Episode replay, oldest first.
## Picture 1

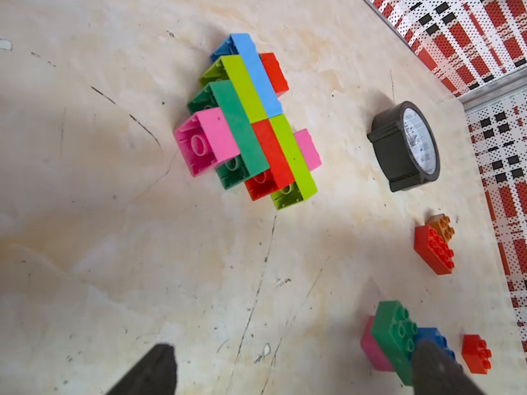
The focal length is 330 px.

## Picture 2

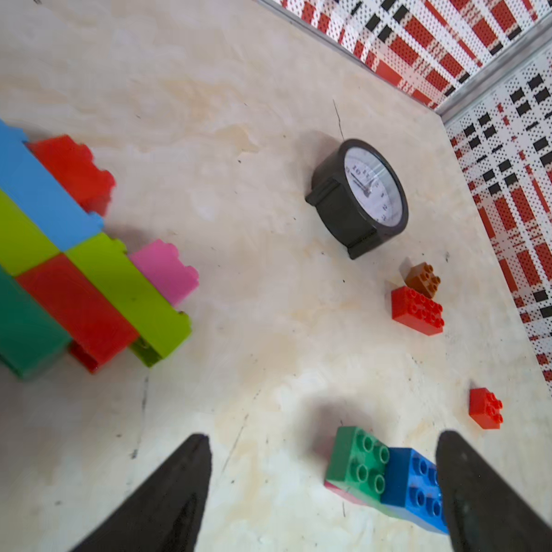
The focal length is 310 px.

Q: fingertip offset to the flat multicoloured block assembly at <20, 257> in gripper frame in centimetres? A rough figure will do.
The fingertips need to go 13cm left, 4cm up and 6cm forward.
